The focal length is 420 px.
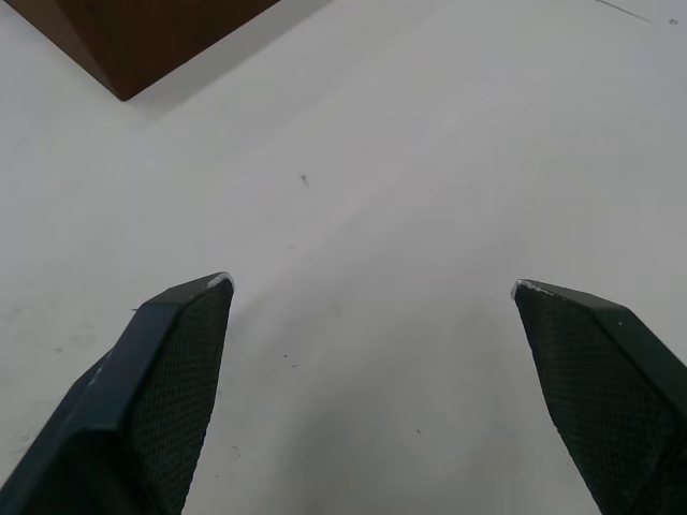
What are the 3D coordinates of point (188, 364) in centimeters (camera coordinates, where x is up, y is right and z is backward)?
(-1.8, -2.7, -7.2)

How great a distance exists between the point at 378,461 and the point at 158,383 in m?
0.07

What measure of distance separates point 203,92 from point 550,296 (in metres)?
0.17

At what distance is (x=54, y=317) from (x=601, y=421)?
0.16 metres

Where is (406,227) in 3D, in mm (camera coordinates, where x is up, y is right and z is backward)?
(11, 23, -152)

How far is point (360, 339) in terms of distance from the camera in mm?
133

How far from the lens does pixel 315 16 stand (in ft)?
0.70

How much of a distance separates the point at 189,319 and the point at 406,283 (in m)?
0.08

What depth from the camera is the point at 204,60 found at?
0.665ft

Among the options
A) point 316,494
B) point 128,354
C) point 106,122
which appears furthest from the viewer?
point 106,122

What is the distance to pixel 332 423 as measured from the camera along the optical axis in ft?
0.39

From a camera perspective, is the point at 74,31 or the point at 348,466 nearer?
the point at 348,466

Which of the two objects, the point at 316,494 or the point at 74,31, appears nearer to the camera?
the point at 316,494

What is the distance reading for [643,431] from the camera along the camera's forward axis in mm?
61

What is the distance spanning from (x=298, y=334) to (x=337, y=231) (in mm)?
41

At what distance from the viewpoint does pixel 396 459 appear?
0.11 meters

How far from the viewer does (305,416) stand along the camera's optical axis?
119mm

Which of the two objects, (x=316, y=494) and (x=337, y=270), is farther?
(x=337, y=270)

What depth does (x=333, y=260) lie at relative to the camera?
148mm

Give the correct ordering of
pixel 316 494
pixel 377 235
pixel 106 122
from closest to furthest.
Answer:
1. pixel 316 494
2. pixel 377 235
3. pixel 106 122

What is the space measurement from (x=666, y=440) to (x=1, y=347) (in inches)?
7.06

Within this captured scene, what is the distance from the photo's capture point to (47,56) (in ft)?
0.69

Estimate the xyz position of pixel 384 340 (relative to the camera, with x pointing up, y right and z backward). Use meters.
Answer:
(-0.026, 0.013, -0.132)
